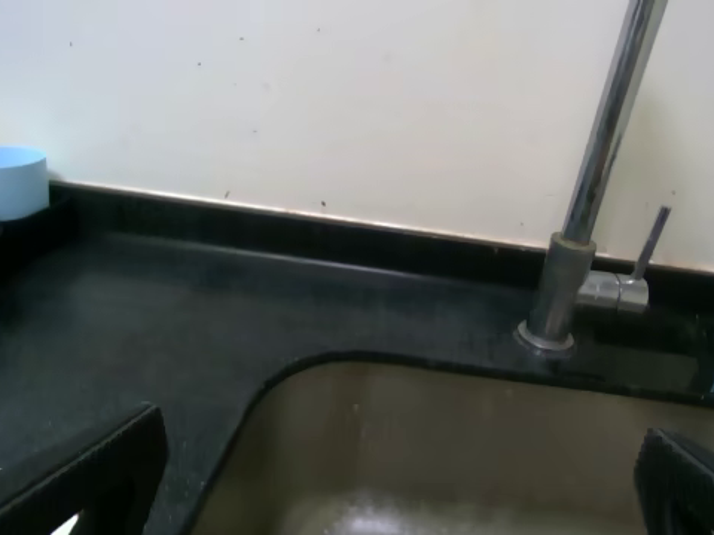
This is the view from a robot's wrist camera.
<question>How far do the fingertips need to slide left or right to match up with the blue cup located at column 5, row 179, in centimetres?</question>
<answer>left: 34.3cm</answer>
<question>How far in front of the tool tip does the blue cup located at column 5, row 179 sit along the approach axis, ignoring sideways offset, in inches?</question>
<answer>11.0in</answer>
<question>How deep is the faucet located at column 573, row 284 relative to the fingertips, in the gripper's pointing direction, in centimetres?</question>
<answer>21.4cm</answer>
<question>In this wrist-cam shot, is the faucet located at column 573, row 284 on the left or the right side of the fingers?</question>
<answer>right</answer>
